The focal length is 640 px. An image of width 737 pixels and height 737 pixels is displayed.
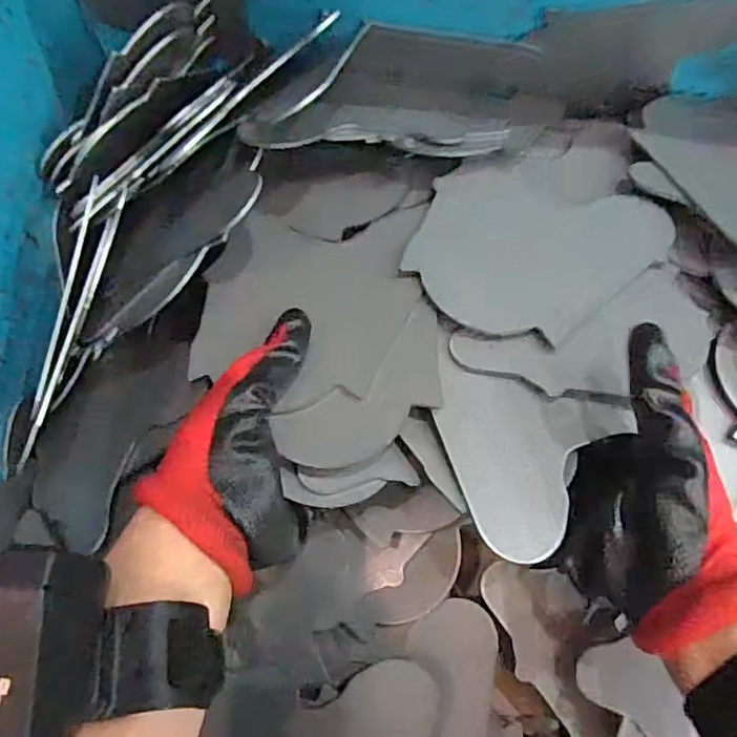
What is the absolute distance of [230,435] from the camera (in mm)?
281

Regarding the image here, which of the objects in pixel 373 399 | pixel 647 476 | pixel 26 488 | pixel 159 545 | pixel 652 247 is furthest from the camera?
pixel 26 488

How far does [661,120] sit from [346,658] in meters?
0.39

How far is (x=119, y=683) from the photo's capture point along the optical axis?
213 mm

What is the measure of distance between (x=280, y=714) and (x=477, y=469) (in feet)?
0.57

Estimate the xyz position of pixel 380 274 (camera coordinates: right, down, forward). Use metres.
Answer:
(0.007, -0.052, 0.355)

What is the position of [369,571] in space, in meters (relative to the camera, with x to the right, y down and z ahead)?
(0.000, 0.115, 0.360)

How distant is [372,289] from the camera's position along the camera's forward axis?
1.151 feet

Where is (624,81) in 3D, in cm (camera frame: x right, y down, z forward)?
(17.7, -19.9, 44.1)

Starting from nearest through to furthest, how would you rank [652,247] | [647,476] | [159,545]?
1. [159,545]
2. [647,476]
3. [652,247]

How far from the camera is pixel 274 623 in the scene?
0.36 metres

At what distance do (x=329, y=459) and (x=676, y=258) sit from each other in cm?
24.1

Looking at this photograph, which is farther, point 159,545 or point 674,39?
point 674,39

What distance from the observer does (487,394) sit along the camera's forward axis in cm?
32.4

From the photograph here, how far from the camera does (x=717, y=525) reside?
26.9cm

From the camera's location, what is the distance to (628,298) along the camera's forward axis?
0.36 m

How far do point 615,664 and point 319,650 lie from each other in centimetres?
15.7

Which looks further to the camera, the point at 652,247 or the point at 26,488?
the point at 26,488

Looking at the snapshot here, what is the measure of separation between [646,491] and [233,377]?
19.5 centimetres

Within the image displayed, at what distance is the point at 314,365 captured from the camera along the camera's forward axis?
0.33 meters

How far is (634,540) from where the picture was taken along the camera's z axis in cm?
28.5

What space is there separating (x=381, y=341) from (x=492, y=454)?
0.08m

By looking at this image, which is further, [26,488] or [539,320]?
[26,488]
